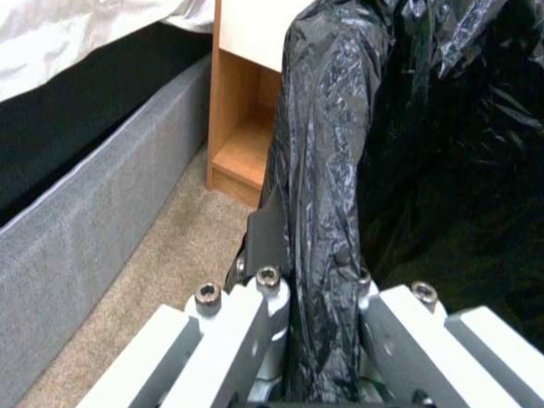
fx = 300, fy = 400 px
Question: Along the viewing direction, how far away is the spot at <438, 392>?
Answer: approx. 64 millimetres

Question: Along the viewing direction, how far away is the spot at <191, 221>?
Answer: approx. 679 millimetres

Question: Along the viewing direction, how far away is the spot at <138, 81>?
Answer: approx. 541 millimetres

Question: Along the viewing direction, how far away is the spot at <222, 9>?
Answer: approx. 557 millimetres

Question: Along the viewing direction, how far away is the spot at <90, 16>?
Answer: approx. 339 millimetres

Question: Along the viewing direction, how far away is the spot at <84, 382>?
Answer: approx. 438 millimetres

